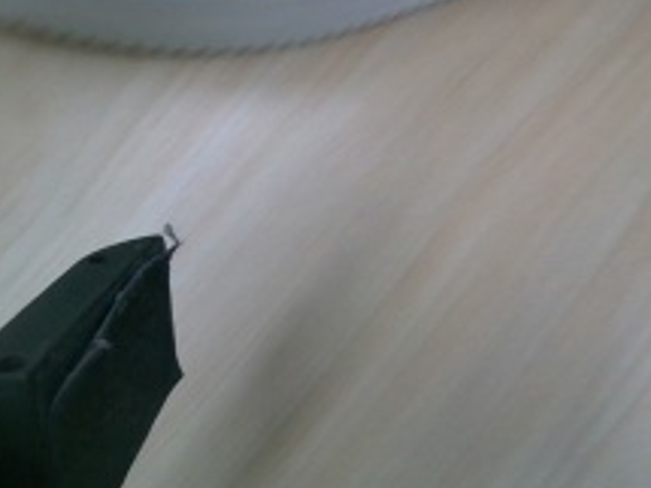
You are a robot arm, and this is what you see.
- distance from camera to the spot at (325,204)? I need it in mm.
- It's about 163 millimetres away.
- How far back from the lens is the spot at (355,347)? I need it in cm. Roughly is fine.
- Maybe 16 centimetres.
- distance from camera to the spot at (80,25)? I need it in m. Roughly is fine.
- 0.16 metres, roughly.
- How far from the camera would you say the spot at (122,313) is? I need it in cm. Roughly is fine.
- The camera is 8 centimetres from the spot at (122,313).
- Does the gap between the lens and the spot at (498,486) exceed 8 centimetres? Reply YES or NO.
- YES
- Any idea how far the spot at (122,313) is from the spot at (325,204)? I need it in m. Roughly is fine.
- It's about 0.09 metres.
